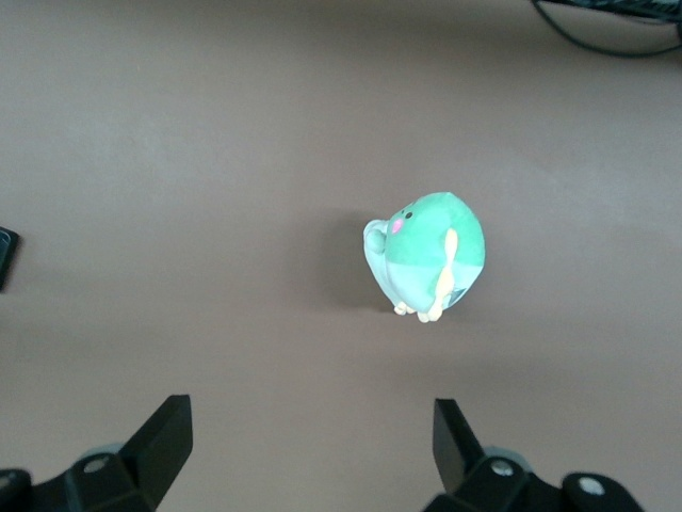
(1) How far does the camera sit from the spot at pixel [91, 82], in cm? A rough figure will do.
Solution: 54
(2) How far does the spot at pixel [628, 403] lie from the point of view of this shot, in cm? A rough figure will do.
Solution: 62
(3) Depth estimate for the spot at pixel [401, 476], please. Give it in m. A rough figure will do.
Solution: 0.61
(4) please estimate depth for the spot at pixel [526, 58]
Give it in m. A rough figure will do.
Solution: 0.57
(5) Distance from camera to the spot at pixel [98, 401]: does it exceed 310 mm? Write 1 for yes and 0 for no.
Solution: 1
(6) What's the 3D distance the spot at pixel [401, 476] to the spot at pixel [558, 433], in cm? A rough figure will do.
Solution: 25
